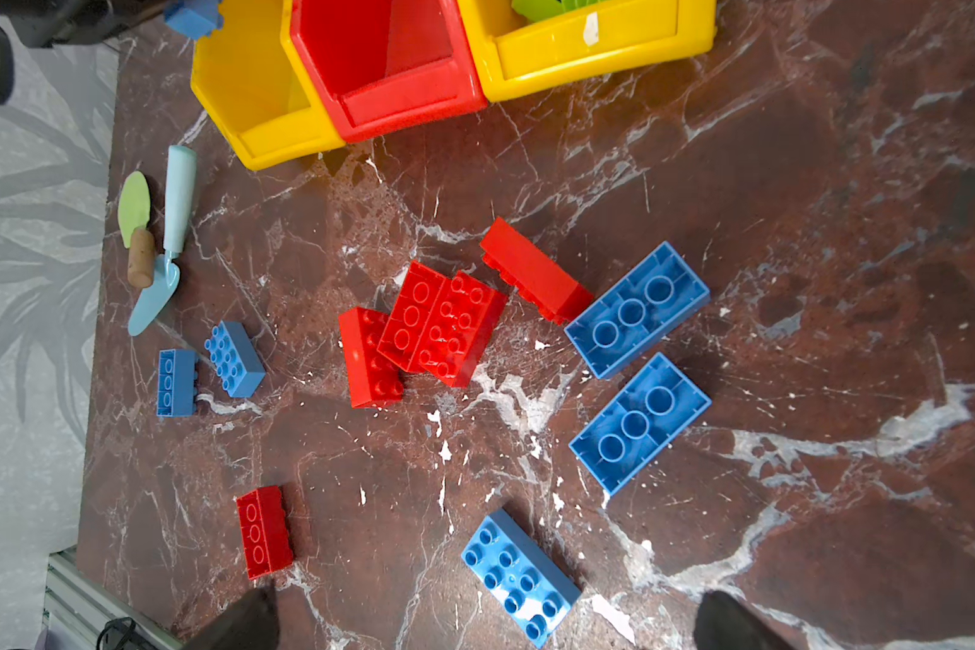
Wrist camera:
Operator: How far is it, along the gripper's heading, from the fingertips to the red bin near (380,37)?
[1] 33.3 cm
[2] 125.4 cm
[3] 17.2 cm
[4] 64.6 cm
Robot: [1]
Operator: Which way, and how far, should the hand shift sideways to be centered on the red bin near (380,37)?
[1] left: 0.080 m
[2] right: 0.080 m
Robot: [1]
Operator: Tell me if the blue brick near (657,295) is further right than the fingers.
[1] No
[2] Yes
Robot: [2]
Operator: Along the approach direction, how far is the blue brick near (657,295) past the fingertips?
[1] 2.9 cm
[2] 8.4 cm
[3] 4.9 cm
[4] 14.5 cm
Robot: [4]
